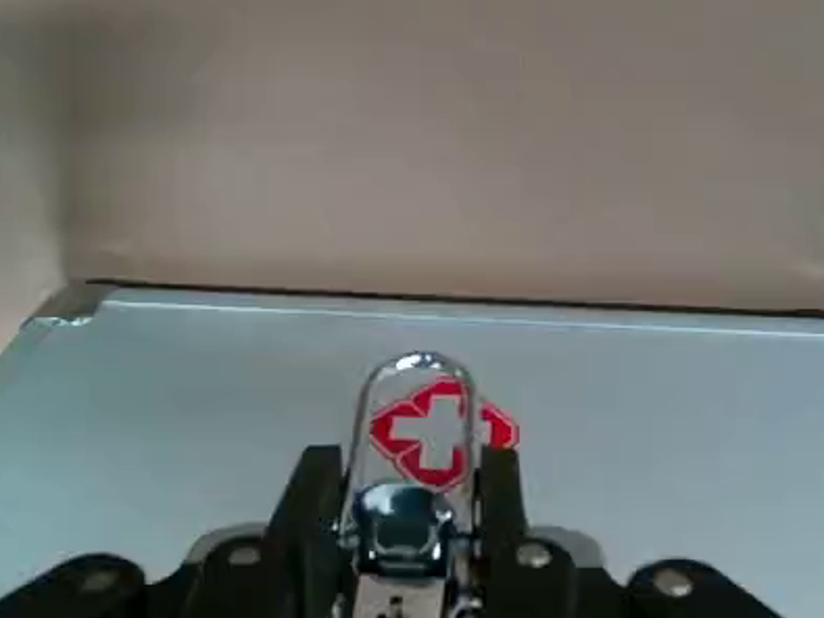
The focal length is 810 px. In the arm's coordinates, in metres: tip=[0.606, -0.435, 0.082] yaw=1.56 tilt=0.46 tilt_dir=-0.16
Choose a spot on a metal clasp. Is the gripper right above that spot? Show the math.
Metal clasp: at (399, 573)
Spot straight below the gripper: (413, 491)
Error right in the image ≈ -0.001 m
Error up in the image ≈ -0.001 m
Image right, in the arm's axes = (cos(yaw), sin(yaw)) = (cos(1.56), sin(1.56)) = (0.011, 1.000)
Image up, in the arm's axes = (-sin(yaw), cos(yaw)) = (-1.000, 0.011)
Move = error right · image right + error up · image up = -0.001 · (0.011, 1.000) + (-0.001) · (-1.000, 0.011) = (0.001, -0.001) m
Target = tip + move = (0.606, -0.435) + (0.001, -0.001) = (0.607, -0.436) m
Length of the move = √(0.001² + (-0.001)²) = 0.001 m
Lined up (within 0.02 m)? 0.001 < 0.02, so yes
